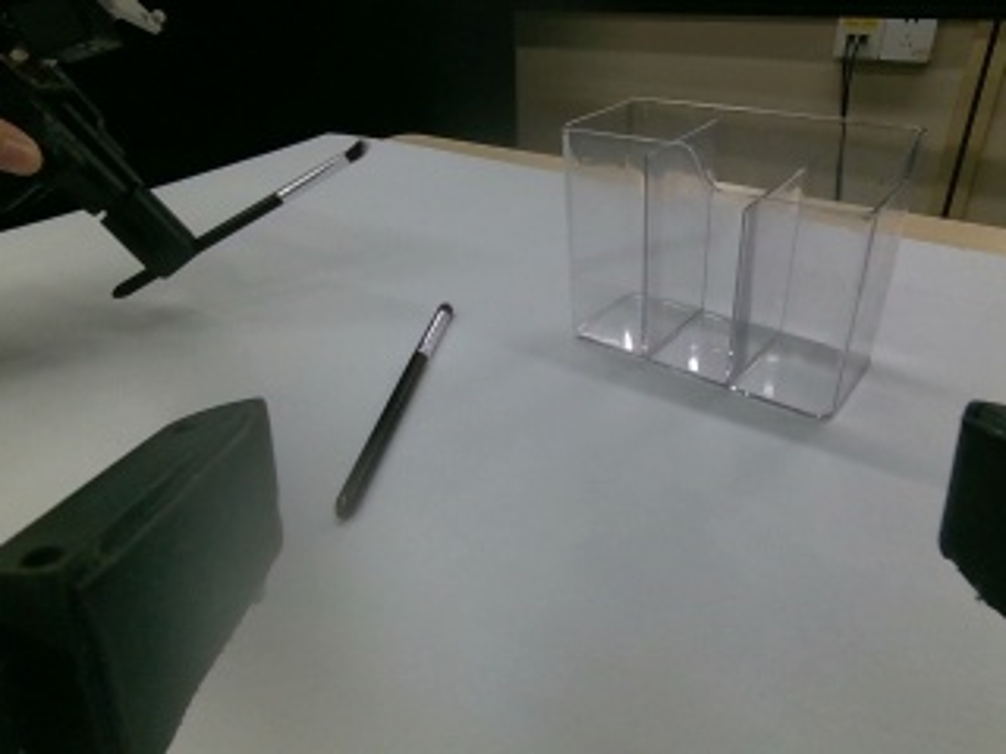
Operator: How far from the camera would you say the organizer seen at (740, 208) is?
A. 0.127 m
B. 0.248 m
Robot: B
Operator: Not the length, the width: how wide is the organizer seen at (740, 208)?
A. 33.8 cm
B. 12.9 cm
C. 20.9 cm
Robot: B
